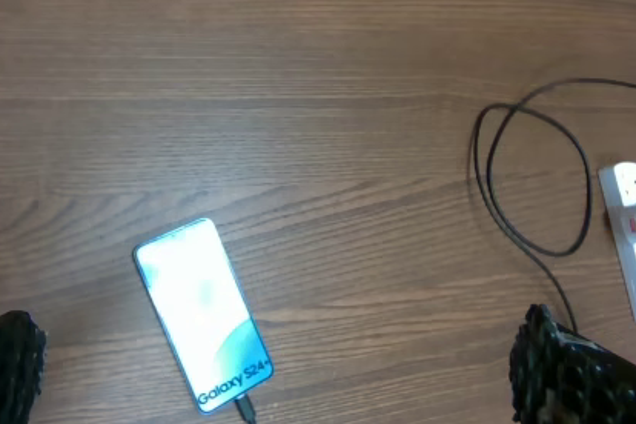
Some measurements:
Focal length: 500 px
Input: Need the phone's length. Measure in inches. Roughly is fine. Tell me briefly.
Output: 6 inches or so.
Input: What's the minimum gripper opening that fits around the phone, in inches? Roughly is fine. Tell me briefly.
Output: 3 inches or so.
